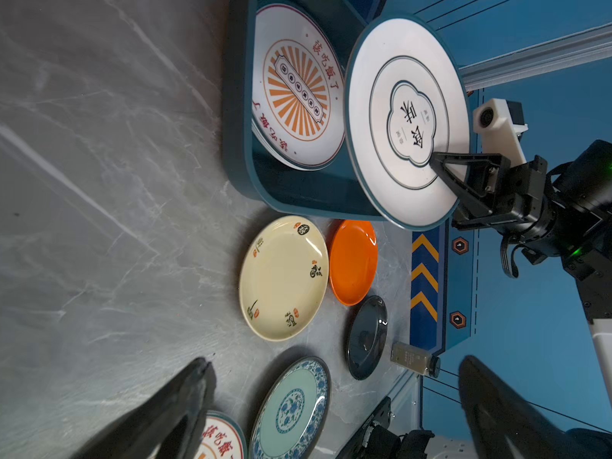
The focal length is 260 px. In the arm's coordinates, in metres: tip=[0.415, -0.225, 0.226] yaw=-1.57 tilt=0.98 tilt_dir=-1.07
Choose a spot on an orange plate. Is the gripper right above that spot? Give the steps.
Orange plate: at (354, 251)
Going straight down, the gripper lands at: (137, 280)
Gap right in the picture ≈ 0.328 m
Gap up in the picture ≈ -0.013 m (measured in the arm's xy plane; from this camera angle, the point appears above the landing spot)
Picture right, in the arm's axes = (cos(yaw), sin(yaw)) = (cos(-1.57), sin(-1.57)) = (0.001, -1.000)
Picture up, in the arm's axes = (-sin(yaw), cos(yaw)) = (1.000, 0.001)
Move = gap right × picture right + gap up × picture up = 0.328 × (0.001, -1.000) + (-0.013) × (1.000, 0.001) = (-0.013, -0.328) m
Goal = tip + move = (0.415, -0.225) + (-0.013, -0.328) = (0.402, -0.553) m
Distance to move = √((-0.013)² + (-0.328)²) = 0.328 m
Lined up (within 0.02 m)? 0.328 ≥ 0.02, so no
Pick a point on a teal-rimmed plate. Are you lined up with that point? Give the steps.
Teal-rimmed plate: at (407, 115)
Going straight down, the gripper lands at: (137, 280)
Gap right in the picture ≈ 0.174 m
Gap up in the picture ≈ 0.143 m
Picture right, in the arm's axes = (cos(yaw), sin(yaw)) = (cos(-1.57), sin(-1.57)) = (0.001, -1.000)
Picture up, in the arm's axes = (-sin(yaw), cos(yaw)) = (1.000, 0.001)
Move = gap right × picture right + gap up × picture up = 0.174 × (0.001, -1.000) + 0.143 × (1.000, 0.001) = (0.143, -0.174) m
Goal = tip + move = (0.415, -0.225) + (0.143, -0.174) = (0.558, -0.399) m
Distance to move = √(0.143² + (-0.174)²) = 0.225 m
Lined up (within 0.02 m)? 0.225 ≥ 0.02, so no
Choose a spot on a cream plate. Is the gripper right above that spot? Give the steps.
Cream plate: at (285, 271)
Going straight down, the gripper lands at: (137, 280)
Gap right in the picture ≈ 0.165 m
Gap up in the picture ≈ -0.021 m (measured in the arm's xy plane; from this camera angle, the point appears above the landing spot)
Picture right, in the arm's axes = (cos(yaw), sin(yaw)) = (cos(-1.57), sin(-1.57)) = (0.001, -1.000)
Picture up, in the arm's axes = (-sin(yaw), cos(yaw)) = (1.000, 0.001)
Move = gap right × picture right + gap up × picture up = 0.165 × (0.001, -1.000) + (-0.021) × (1.000, 0.001) = (-0.021, -0.165) m
Goal = tip + move = (0.415, -0.225) + (-0.021, -0.165) = (0.394, -0.390) m
Distance to move = √((-0.021)² + (-0.165)²) = 0.166 m
Lined up (within 0.02 m)? 0.166 ≥ 0.02, so no
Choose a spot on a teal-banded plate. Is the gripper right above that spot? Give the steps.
Teal-banded plate: at (287, 427)
Going straight down, the gripper lands at: (137, 280)
Gap right in the picture ≈ 0.169 m
Gap up in the picture ≈ -0.233 m
Picture right, in the arm's axes = (cos(yaw), sin(yaw)) = (cos(-1.57), sin(-1.57)) = (0.001, -1.000)
Picture up, in the arm's axes = (-sin(yaw), cos(yaw)) = (1.000, 0.001)
Move = gap right × picture right + gap up × picture up = 0.169 × (0.001, -1.000) + (-0.233) × (1.000, 0.001) = (-0.233, -0.169) m
Goal = tip + move = (0.415, -0.225) + (-0.233, -0.169) = (0.182, -0.394) m
Distance to move = √((-0.233)² + (-0.169)²) = 0.288 m
Lined up (within 0.02 m)? 0.288 ≥ 0.02, so no
